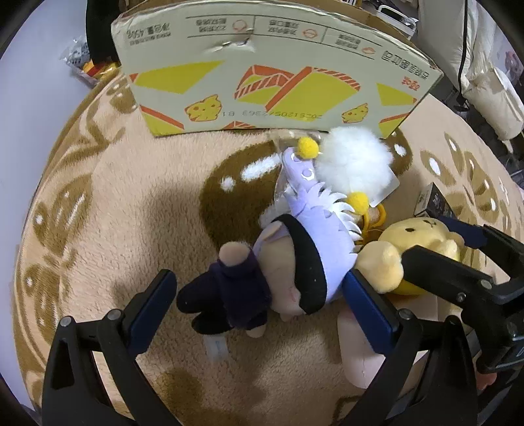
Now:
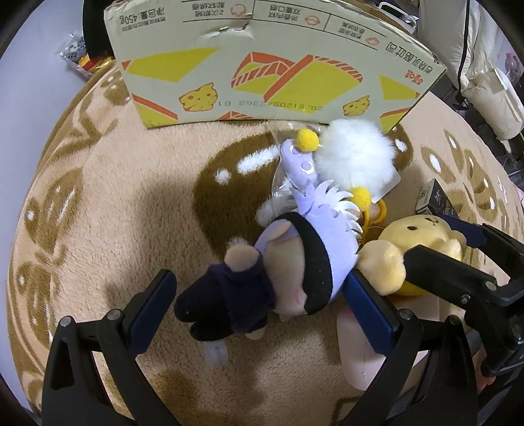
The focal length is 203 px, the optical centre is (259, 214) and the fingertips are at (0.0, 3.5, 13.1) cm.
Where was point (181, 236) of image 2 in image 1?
[189, 240]
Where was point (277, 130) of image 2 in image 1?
[279, 139]
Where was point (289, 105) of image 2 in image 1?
[290, 114]
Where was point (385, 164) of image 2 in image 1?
[383, 170]
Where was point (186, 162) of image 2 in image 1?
[192, 170]
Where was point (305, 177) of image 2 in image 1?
[305, 183]
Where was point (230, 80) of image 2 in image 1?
[234, 91]
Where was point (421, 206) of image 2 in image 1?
[419, 211]
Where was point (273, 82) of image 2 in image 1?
[274, 93]
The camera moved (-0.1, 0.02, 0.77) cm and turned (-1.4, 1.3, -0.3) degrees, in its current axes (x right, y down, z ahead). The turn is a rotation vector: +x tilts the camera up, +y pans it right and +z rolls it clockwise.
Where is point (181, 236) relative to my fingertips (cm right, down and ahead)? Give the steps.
Same point in image 1: (189, 240)
Lens distortion: small
With the camera's turn undone = (189, 240) rotated by (1.4, -1.3, 0.3) degrees = (184, 235)
Parallax in x = 184 − 181 = 3 px, too small to triangulate
Depth ≈ 12.5 cm
Right of the camera ≈ -5.1 cm
Down from the camera ≈ 1.4 cm
From the fingertips = (right, down, depth) − fingertips = (-5.1, 1.4, 12.5) − (0.0, 3.5, 13.1) = (-5.1, -2.1, -0.6) cm
Between the fingers? no
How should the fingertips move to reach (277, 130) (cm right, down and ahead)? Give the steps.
Same point in image 1: (279, 139)
Lens distortion: small
With the camera's turn undone = (279, 139) rotated by (1.4, -1.3, 0.3) degrees = (275, 134)
Parallax in y = 134 − 130 = 4 px, too small to triangulate
Depth ≈ 15.0 cm
Right of the camera ≈ 1.4 cm
Down from the camera ≈ -6.6 cm
From the fingertips = (right, down, depth) − fingertips = (1.4, -6.6, 15.0) − (0.0, 3.5, 13.1) = (1.4, -10.1, 1.9) cm
Between the fingers? no
